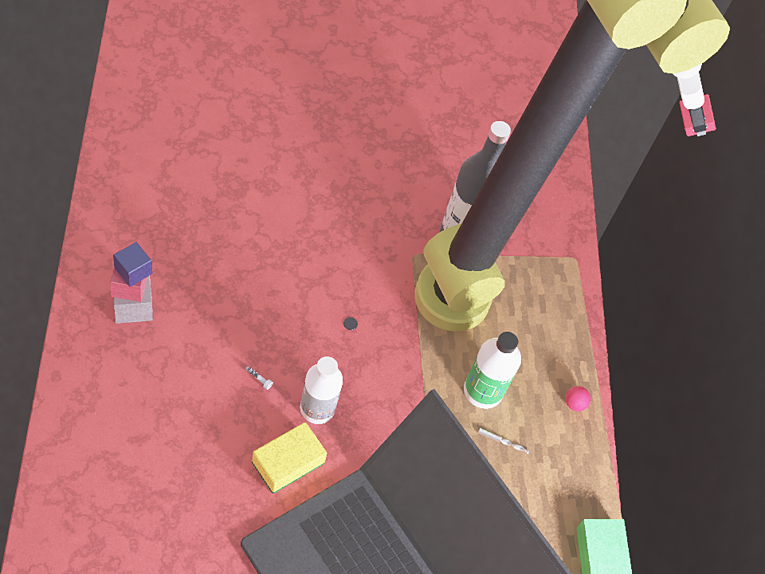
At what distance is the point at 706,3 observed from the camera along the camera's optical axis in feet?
4.781

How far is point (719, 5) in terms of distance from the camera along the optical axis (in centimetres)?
379.7

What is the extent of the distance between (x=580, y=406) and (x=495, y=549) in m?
0.328

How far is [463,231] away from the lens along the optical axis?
179.8 cm

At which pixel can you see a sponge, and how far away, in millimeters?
(288,458), 1746 millimeters

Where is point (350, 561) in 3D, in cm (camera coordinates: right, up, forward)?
(-4.6, -39.2, 170.9)

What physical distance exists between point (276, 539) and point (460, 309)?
1.515ft

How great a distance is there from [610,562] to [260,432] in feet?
1.806

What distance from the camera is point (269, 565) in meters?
1.690

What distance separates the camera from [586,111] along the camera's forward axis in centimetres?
154.8

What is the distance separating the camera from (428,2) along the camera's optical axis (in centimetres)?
231.0

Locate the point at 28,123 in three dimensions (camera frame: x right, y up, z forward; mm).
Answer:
(-941, 435, 3180)

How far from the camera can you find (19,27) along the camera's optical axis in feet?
10.961

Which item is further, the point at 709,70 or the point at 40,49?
the point at 40,49

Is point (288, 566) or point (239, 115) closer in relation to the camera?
point (288, 566)

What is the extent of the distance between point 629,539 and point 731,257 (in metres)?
0.755

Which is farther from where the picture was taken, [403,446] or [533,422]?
[533,422]

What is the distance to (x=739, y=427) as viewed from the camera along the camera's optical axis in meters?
2.162
